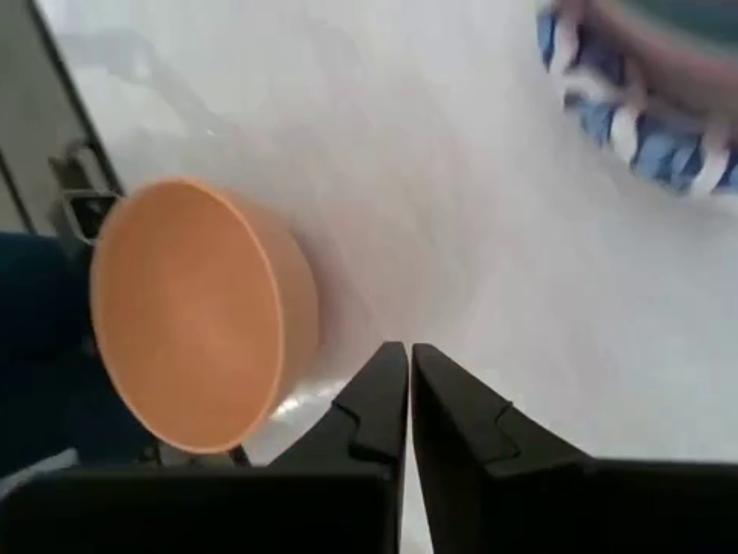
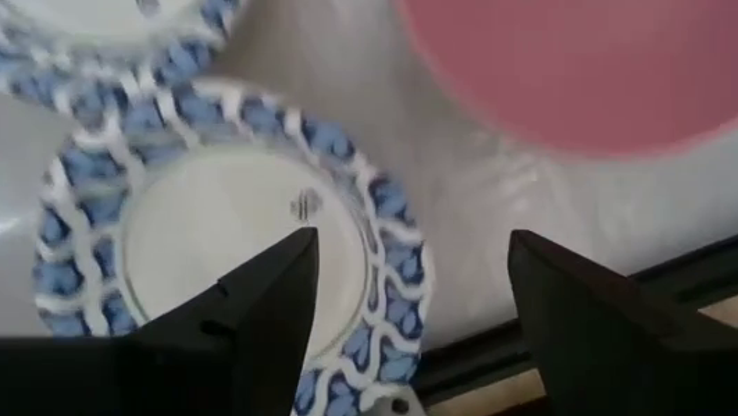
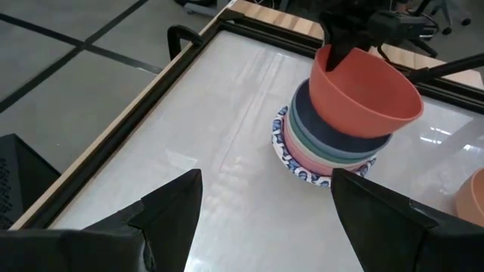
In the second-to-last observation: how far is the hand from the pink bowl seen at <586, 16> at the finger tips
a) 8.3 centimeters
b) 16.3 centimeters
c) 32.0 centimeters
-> b
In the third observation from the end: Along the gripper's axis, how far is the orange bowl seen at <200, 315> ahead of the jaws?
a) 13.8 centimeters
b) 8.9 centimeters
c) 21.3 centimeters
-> c
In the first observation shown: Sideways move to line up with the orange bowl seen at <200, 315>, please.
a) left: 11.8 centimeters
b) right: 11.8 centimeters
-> a
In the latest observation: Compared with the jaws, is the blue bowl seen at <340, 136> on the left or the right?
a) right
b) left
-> a
